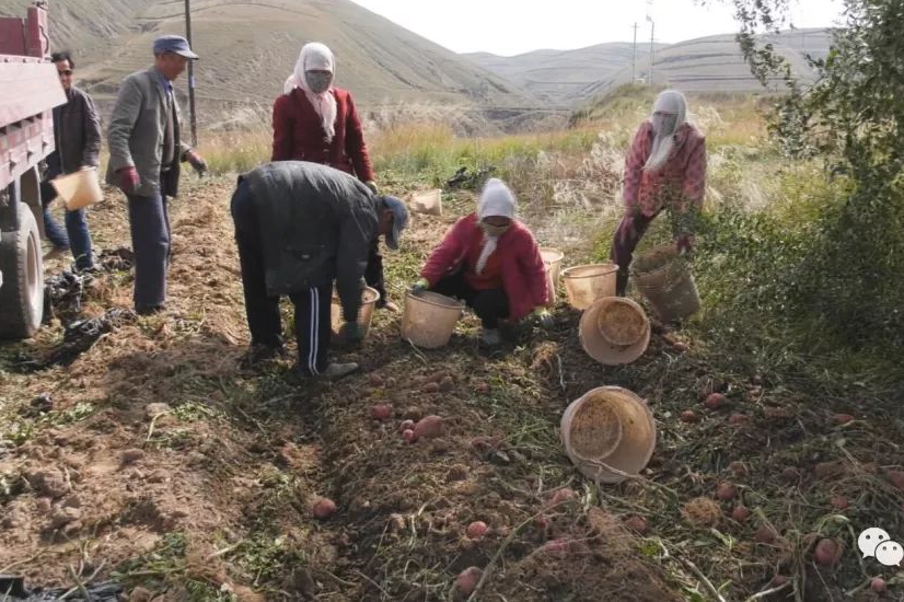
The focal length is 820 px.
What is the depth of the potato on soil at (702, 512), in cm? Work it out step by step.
Opposite edges: (682, 512), (722, 512)
True size ≈ 16.3 cm
Size in the image = 722 - 682 = 40 px
Distance from the camera = focal length × true size / size in the image = 820 × 16.3 / 40 = 334.1 cm
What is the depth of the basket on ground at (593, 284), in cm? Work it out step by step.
Opposite edges: (563, 286), (615, 286)
True size ≈ 34.5 cm
Size in the image = 615 - 563 = 52 px
Distance from the camera = focal length × true size / size in the image = 820 × 34.5 / 52 = 544.0 cm
